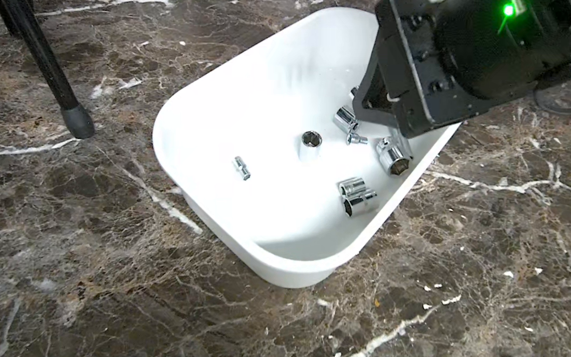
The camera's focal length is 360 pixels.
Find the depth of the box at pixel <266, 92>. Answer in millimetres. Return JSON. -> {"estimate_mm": 333}
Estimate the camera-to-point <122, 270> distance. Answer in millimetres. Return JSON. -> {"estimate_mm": 265}
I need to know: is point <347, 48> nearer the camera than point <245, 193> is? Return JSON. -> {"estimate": false}
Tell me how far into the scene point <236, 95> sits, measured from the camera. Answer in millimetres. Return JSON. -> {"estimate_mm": 310}
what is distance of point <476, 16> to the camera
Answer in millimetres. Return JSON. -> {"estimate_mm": 159}
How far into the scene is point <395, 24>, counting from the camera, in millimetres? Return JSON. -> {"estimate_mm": 181}
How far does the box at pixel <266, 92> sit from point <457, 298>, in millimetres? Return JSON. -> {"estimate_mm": 228}
